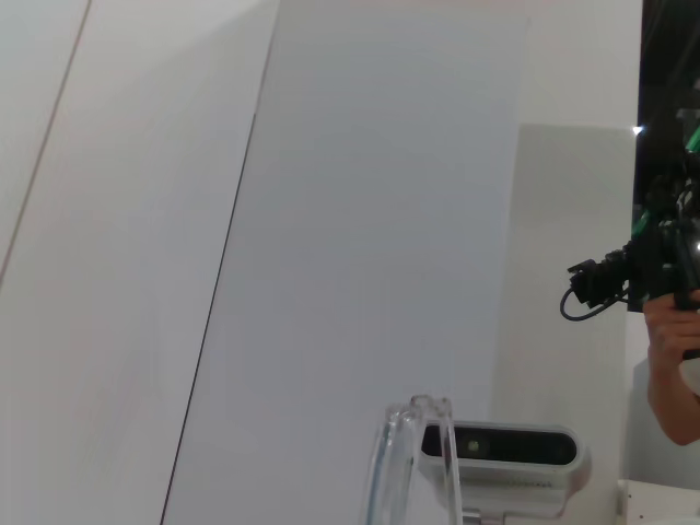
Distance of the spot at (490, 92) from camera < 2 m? yep
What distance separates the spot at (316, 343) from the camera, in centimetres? 85.8 cm
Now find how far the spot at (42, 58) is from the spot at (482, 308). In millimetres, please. 578 mm
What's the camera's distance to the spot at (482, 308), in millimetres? 863 mm
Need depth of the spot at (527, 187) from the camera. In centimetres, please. 200.5 cm
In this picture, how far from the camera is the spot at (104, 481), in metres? 0.672 m
